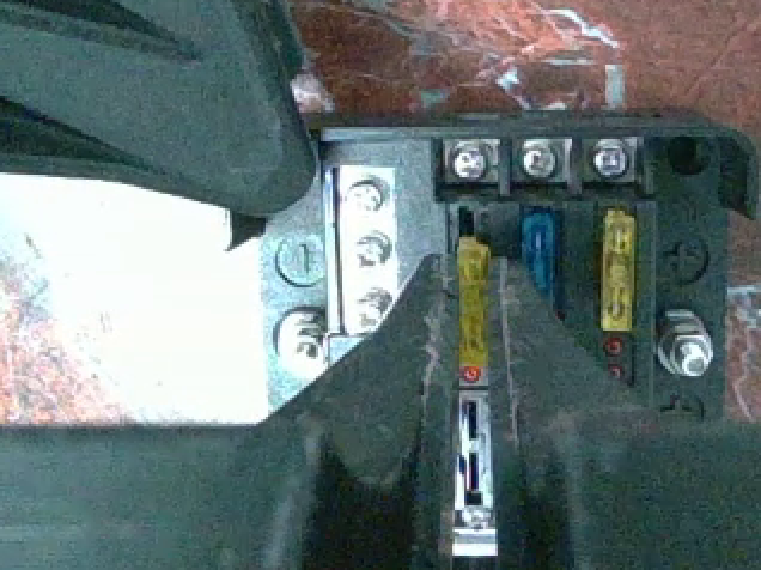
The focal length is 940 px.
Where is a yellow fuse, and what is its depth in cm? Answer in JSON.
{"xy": [618, 226], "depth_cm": 15.8}
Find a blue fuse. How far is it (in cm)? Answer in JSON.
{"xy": [539, 221], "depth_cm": 15.9}
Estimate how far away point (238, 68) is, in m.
0.130
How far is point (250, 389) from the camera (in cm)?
19.3
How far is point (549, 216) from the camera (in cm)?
16.0
